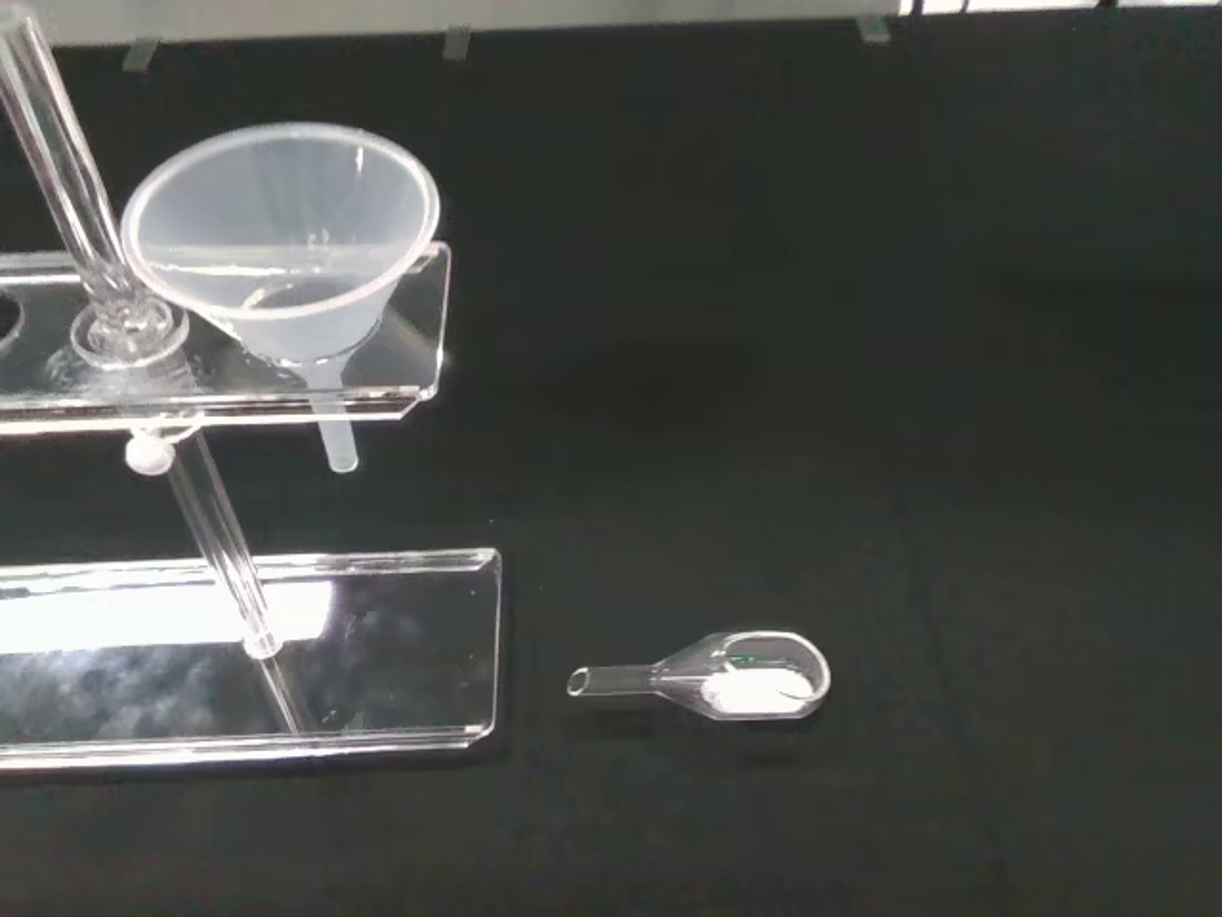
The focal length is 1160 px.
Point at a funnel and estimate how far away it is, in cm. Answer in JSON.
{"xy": [281, 230], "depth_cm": 36.9}
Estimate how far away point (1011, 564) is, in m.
0.528
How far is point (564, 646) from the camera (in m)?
0.500
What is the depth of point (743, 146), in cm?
76.4
